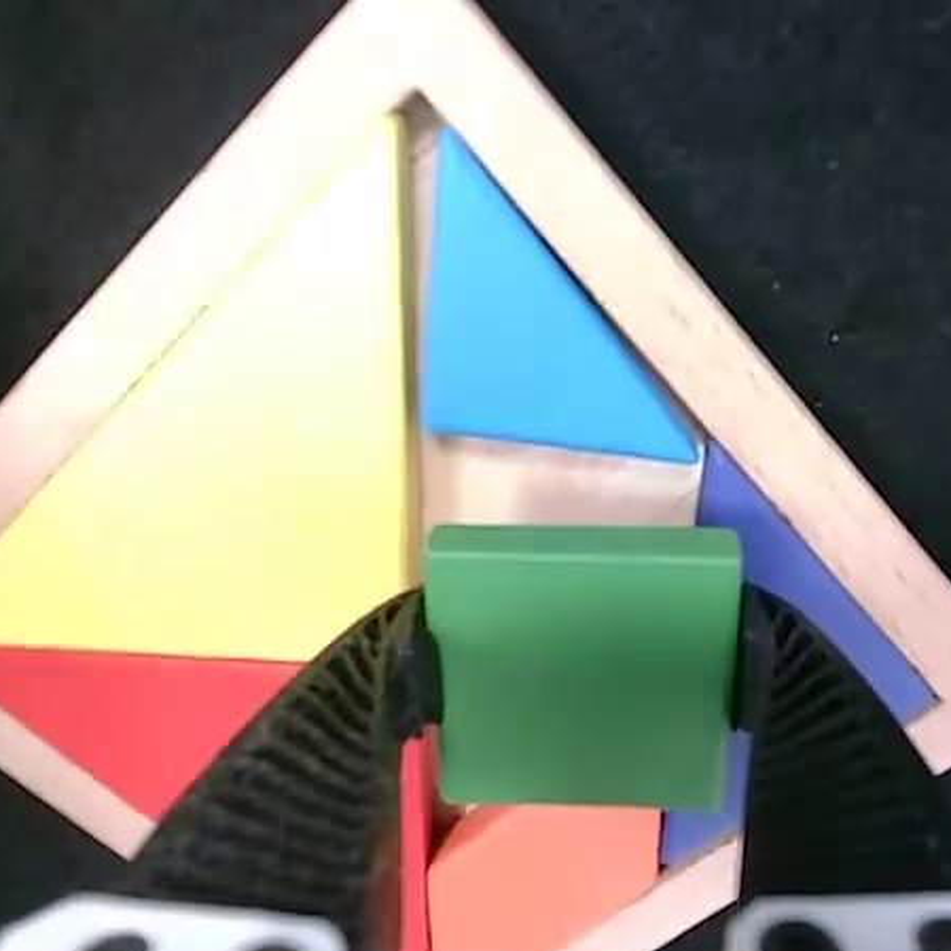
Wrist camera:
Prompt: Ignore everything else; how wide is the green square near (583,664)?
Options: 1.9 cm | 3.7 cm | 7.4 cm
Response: 3.7 cm

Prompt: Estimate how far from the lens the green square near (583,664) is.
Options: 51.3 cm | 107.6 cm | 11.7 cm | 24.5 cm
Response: 11.7 cm

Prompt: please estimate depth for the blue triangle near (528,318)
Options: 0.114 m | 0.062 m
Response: 0.114 m

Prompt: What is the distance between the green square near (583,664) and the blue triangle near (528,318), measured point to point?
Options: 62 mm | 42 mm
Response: 42 mm

